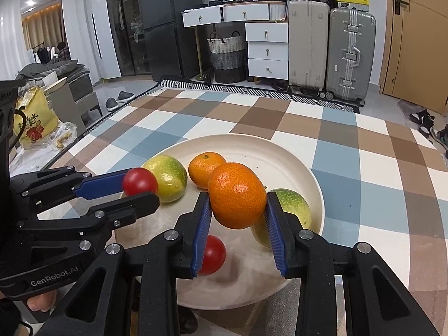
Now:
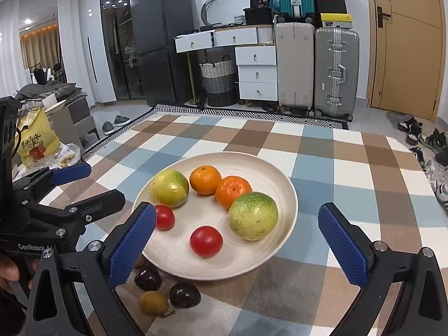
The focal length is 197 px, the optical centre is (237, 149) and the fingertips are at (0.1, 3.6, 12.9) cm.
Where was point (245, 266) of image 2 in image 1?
[258, 291]
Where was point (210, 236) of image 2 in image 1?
[210, 248]
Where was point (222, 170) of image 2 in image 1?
[229, 156]
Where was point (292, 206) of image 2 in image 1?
[316, 208]
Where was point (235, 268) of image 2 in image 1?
[244, 292]
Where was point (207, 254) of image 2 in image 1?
[206, 271]
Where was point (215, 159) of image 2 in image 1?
[221, 143]
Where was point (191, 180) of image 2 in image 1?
[190, 171]
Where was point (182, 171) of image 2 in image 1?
[181, 157]
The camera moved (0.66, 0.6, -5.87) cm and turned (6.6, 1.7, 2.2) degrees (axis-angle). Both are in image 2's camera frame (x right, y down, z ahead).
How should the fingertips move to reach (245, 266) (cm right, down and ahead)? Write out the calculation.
In image 1: (258, 291)
Lens distortion: too large to triangulate
Depth by eye ≈ 17.2 cm
Right of the camera ≈ 0.8 cm
Down from the camera ≈ 11.7 cm
Offset = (right, down, depth) - fingertips = (0.8, 11.7, 17.2) - (0.1, 3.6, 12.9) = (0.7, 8.1, 4.3) cm
If I closed now, would that point be between the fingertips? no
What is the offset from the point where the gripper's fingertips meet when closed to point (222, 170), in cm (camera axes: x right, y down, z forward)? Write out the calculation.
In image 1: (229, 156)
Lens distortion: small
Corrected for the turn = (229, 156) rotated by (-6.6, -1.7, -2.2) degrees = (224, 179)
Parallax in y = 179 - 170 = 9 px, too small to triangulate
Depth by eye ≈ 32.0 cm
Right of the camera = (x - centre x) · depth / focal length = (222 - 237) · 32.0 / 197 = -2.4 cm
Down from the camera = (y - centre y) · depth / focal length = (170 - 149) · 32.0 / 197 = 3.4 cm
Offset = (right, down, depth) - fingertips = (-2.4, 3.4, 32.0) - (0.1, 3.6, 12.9) = (-2.5, -0.2, 19.1) cm
If I closed now, would that point be between the fingertips? no
